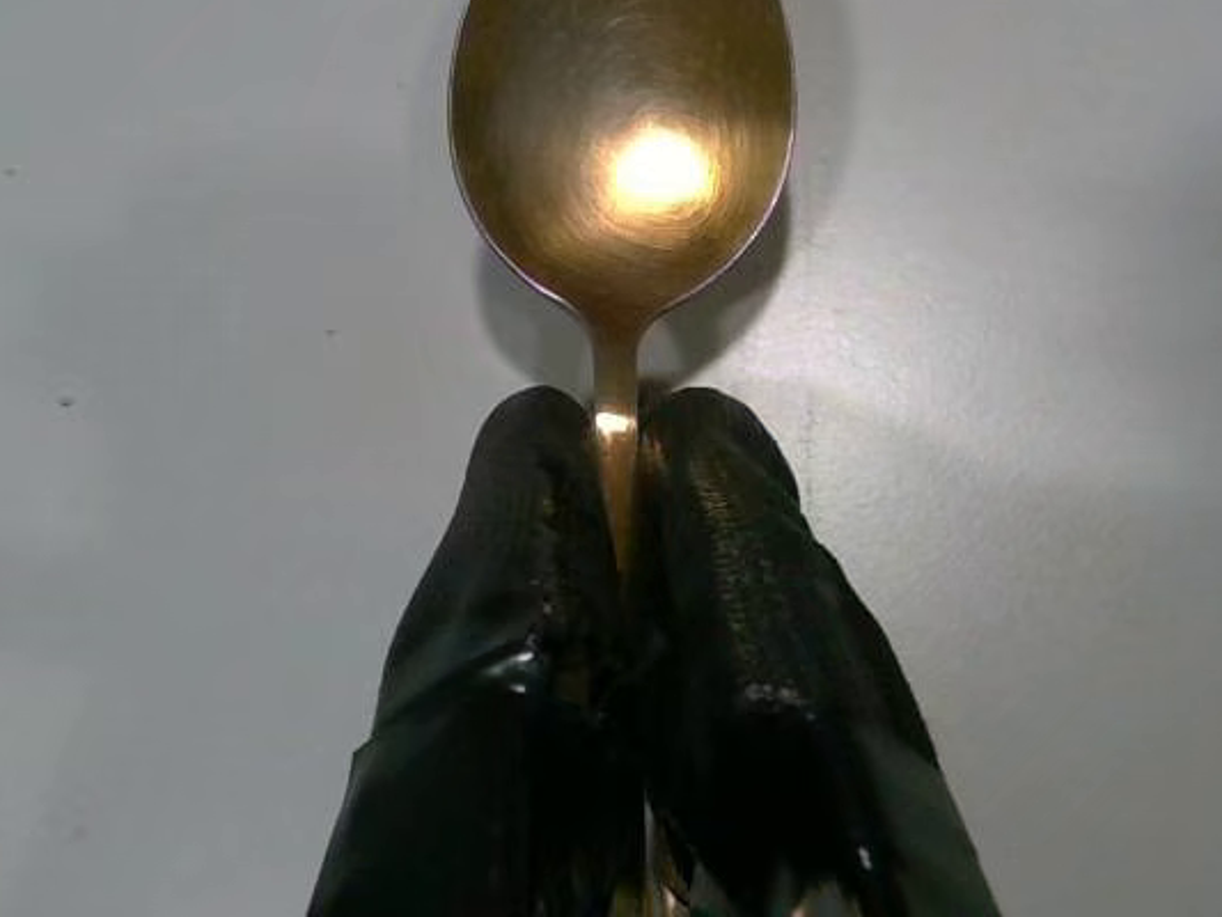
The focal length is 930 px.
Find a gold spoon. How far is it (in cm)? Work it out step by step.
Position in the image: (627, 113)
Opposite edges: (448, 118), (749, 242)
Span in the image = sqrt((749 - 448)^2 + (242 - 118)^2) = 326 px
Physical span ≈ 3.9 cm
Distance from the camera = focal length * physical span / span in the image = 930 * 3.9 / 326 = 11.1 cm
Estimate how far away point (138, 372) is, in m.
0.131
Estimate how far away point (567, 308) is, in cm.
10.4
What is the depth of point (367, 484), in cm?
11.8
